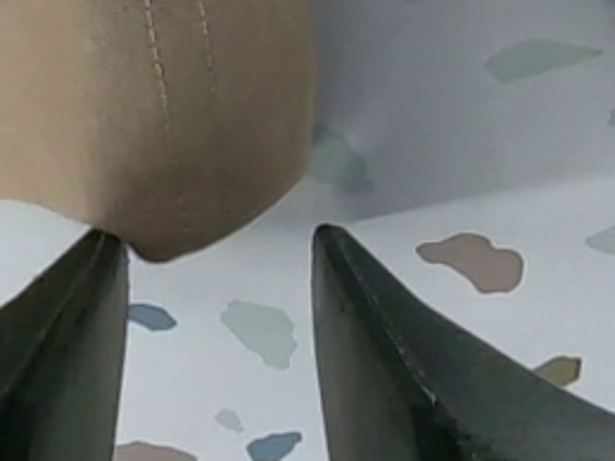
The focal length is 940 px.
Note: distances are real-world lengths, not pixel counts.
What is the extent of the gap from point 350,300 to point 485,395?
0.03 m

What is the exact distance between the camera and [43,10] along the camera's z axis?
0.12 meters

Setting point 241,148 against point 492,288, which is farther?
point 492,288

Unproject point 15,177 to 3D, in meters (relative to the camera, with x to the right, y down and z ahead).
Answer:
(-0.047, -0.009, 0.147)

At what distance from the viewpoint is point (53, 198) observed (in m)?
0.15

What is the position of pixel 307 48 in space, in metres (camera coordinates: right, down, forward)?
(0.000, -0.025, 0.127)

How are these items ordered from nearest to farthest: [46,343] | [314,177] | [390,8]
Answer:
[46,343] → [390,8] → [314,177]

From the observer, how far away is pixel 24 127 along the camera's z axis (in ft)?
0.45

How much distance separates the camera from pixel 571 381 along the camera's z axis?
188mm

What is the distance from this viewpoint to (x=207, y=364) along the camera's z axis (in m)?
0.19

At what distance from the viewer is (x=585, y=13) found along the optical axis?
5.02 inches

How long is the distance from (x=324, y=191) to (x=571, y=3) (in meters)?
0.05

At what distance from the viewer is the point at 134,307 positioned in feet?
0.58

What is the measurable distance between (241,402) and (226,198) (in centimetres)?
6.9

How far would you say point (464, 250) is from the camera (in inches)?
6.40

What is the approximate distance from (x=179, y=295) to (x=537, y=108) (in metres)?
0.07

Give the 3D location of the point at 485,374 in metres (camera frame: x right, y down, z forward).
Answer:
(0.016, 0.013, 0.091)

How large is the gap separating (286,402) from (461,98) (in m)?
0.09

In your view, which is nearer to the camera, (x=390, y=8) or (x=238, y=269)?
(x=390, y=8)

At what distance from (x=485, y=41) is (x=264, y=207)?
1.63 inches

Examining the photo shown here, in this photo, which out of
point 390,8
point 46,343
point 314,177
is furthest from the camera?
point 314,177

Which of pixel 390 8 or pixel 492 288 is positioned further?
pixel 492 288

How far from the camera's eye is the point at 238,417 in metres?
0.20
